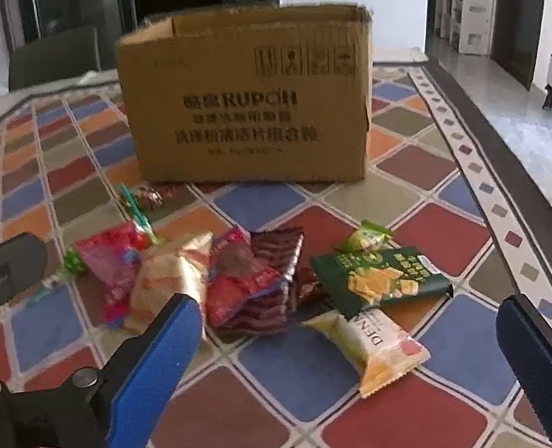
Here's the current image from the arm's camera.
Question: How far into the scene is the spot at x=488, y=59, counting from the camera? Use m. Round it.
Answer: 2.95 metres

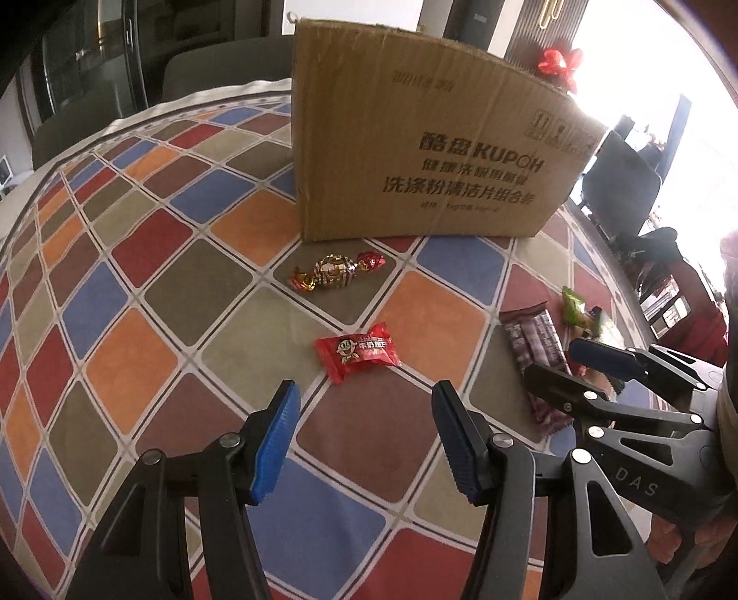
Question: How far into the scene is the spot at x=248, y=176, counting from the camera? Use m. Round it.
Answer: 0.24 metres

